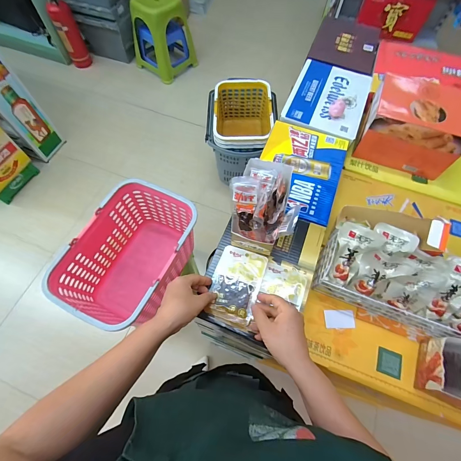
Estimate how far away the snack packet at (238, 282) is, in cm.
51.1
